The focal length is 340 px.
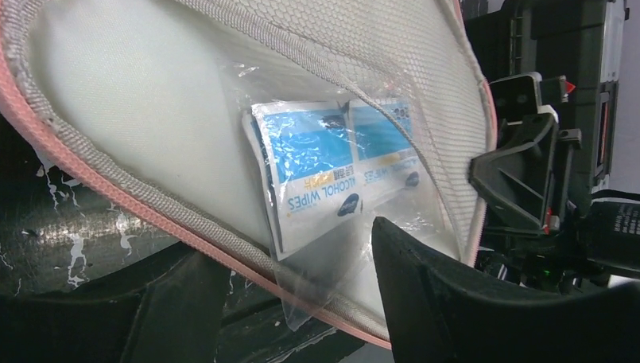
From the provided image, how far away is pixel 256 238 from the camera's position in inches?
4.71

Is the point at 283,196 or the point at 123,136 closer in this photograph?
the point at 123,136

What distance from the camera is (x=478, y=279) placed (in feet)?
0.27

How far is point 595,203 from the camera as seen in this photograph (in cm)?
30.7

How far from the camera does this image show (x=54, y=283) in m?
0.24

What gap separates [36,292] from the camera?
23.4 centimetres

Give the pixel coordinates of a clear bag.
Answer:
(422, 203)

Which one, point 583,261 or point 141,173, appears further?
point 583,261

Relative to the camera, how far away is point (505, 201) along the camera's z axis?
242 mm

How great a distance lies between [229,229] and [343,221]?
0.05m

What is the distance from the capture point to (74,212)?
0.24 m

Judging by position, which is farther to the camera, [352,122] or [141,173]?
[352,122]

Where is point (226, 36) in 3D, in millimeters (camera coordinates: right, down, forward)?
(-31, -49, 114)

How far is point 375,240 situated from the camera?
14.5 cm

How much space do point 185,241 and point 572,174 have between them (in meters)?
0.31

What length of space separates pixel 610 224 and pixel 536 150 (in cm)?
9.9

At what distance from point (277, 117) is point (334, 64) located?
0.04 meters

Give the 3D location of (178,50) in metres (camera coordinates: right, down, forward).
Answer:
(-0.045, -0.042, 0.108)
